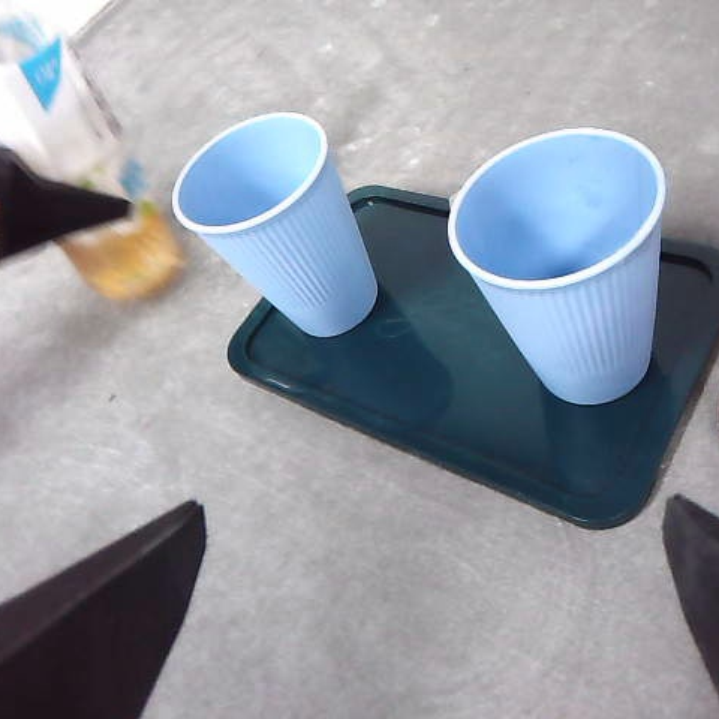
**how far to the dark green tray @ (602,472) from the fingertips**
20.0 centimeters

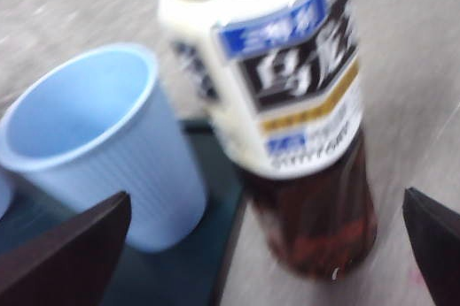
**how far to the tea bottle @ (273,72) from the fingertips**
4.0 centimeters

